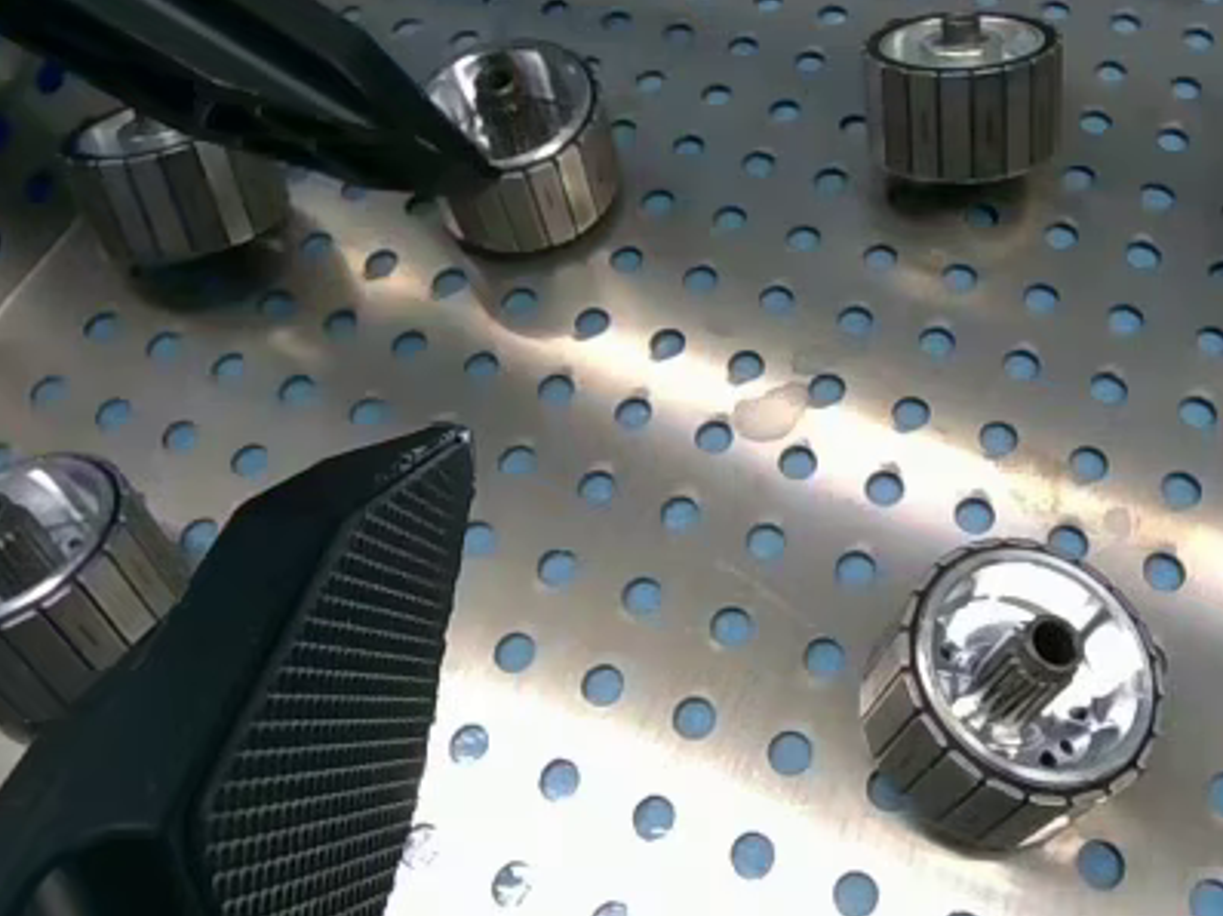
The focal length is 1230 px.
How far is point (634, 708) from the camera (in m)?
0.194
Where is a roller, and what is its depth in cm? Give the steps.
Position in the image: (1021, 690)
Edges: (921, 823), (1102, 582)
Size in pixels = √((1102 − 921)² + (823 − 582)²) = 301 px
Physical size ≈ 4.3 cm
Depth = focal length × physical size ÷ size in pixels = 1230 × 4.3 ÷ 301 = 17.6 cm
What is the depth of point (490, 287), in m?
0.245
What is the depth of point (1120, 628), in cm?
17.4
